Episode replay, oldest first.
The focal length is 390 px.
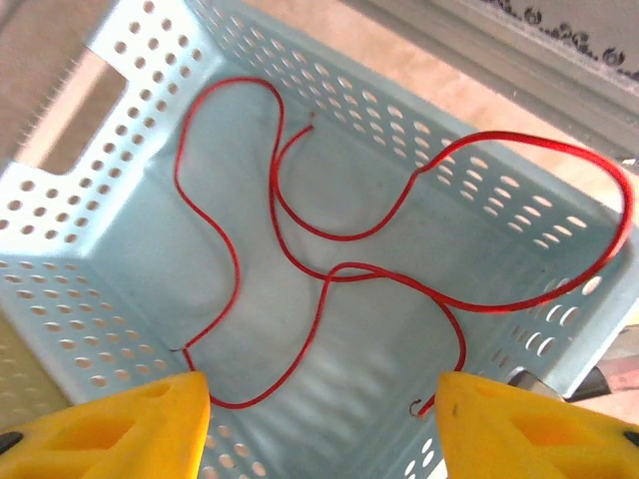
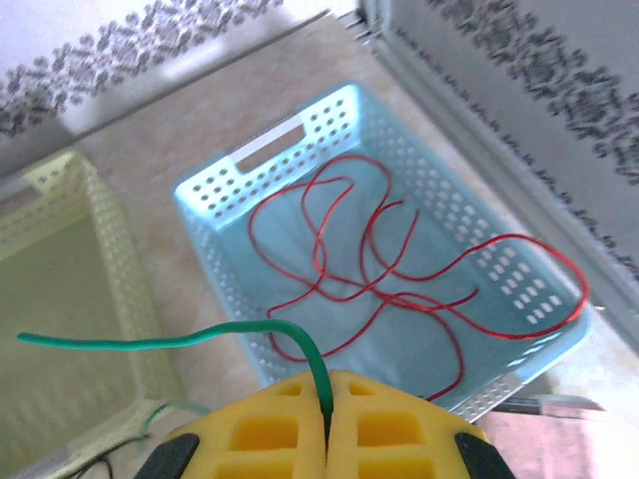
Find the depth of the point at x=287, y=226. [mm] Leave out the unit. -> 415
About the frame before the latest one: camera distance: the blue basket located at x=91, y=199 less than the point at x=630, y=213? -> No.
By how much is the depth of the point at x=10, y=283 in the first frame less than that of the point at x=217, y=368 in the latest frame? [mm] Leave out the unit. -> 138
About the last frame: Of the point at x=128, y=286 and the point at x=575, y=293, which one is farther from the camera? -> point at x=128, y=286
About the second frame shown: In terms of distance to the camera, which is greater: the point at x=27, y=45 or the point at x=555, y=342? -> point at x=27, y=45
